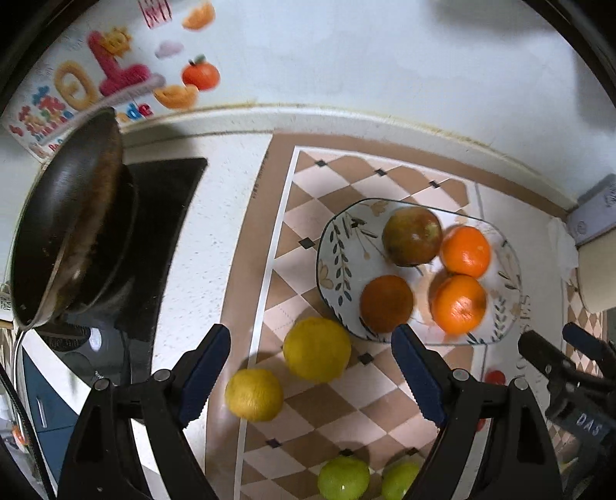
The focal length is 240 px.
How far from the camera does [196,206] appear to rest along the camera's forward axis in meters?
0.290

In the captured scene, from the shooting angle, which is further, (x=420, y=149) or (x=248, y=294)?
(x=420, y=149)

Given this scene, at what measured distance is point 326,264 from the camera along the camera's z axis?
9.42 inches

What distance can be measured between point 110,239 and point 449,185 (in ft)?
1.471

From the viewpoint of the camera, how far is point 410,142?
0.981 feet

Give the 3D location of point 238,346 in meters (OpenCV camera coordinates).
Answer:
(-0.078, 0.094, 0.238)

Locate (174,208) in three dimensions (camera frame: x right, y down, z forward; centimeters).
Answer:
(-18.8, -7.4, 28.5)

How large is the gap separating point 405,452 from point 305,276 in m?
0.251

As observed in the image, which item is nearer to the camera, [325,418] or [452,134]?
[325,418]

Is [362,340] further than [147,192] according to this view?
No

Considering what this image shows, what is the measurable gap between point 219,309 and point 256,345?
0.196 ft

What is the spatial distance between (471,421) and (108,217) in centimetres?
30.8

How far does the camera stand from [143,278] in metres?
0.257

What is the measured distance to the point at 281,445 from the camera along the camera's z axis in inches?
8.06

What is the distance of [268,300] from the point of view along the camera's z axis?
252 millimetres

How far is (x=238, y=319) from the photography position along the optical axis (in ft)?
0.809

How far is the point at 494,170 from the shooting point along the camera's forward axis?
290 mm

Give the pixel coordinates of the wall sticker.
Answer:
(96, 77)
